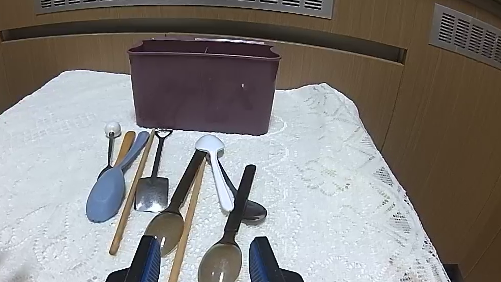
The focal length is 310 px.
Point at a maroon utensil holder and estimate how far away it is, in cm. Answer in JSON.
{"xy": [209, 85], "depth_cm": 37.5}
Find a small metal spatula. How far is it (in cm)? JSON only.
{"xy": [153, 188], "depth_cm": 30.9}
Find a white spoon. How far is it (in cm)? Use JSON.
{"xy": [206, 142], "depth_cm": 37.4}
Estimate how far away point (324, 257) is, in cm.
23.7
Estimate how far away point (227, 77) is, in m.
0.367
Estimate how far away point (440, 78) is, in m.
0.455
